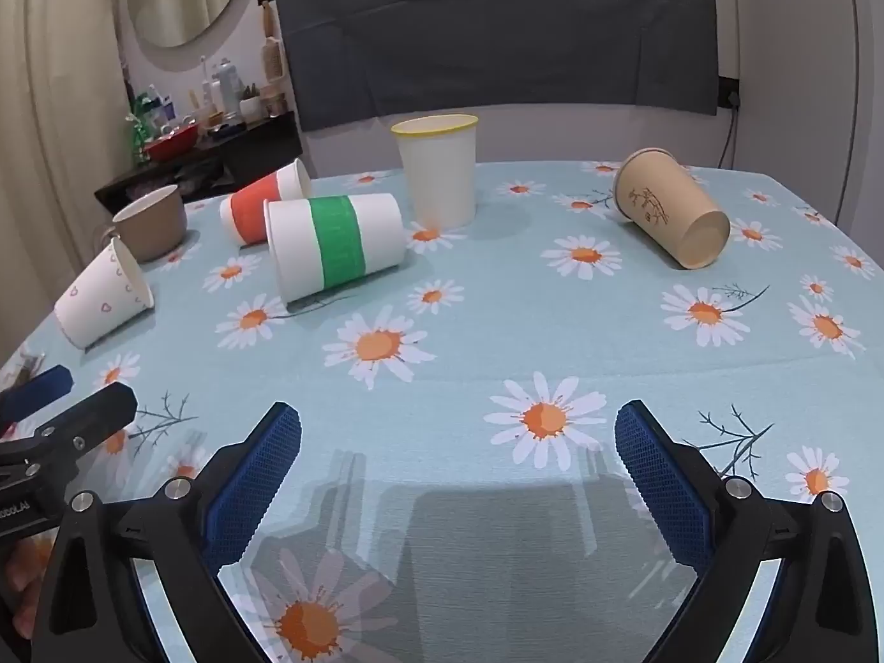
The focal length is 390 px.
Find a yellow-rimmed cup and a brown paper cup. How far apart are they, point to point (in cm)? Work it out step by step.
Yellow-rimmed cup: at (438, 146), depth ≈ 28.4 cm
Brown paper cup: at (657, 194), depth ≈ 25.0 cm
Offset across the image ≈ 16.4 cm
Depth offset = 28.4 - 25.0 = 3.4 cm
Straight-line distance = √(offset across the image² + depth offset²) = √(16.4² + 3.4²) = 16.7 cm
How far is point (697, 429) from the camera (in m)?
0.148
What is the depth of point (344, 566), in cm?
11.8
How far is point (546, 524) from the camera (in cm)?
12.7
